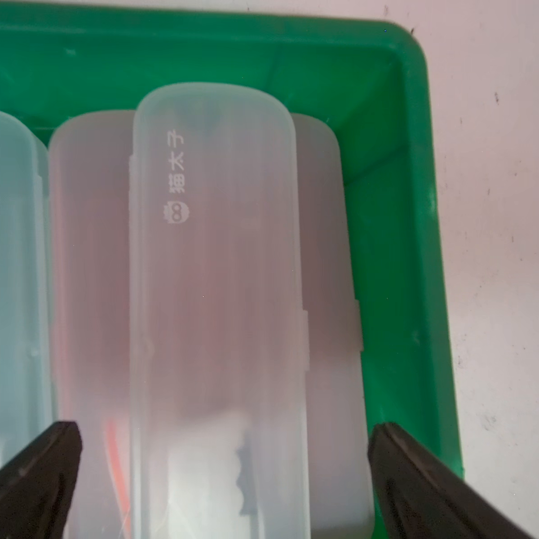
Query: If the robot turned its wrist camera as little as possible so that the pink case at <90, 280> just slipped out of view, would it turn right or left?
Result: Right
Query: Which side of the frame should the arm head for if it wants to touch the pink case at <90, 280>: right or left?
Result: Left
